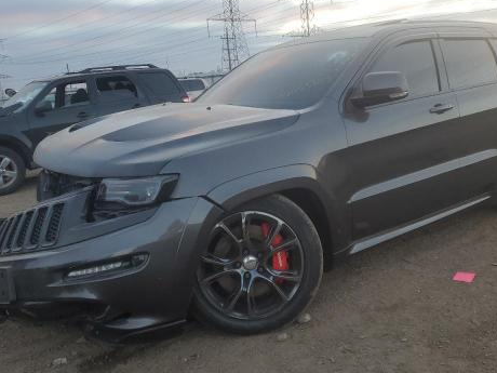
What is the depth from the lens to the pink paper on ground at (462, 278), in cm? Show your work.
Opposite edges: (453, 275), (474, 278)
Actual size across the view ≈ 14.4 cm
Apparent size = √((474 - 453)² + (278 - 275)²) = 21 px
Focal length ≈ 550 px
Distance = focal length × actual size / apparent size = 550 × 14.4 / 21 = 377.1 cm
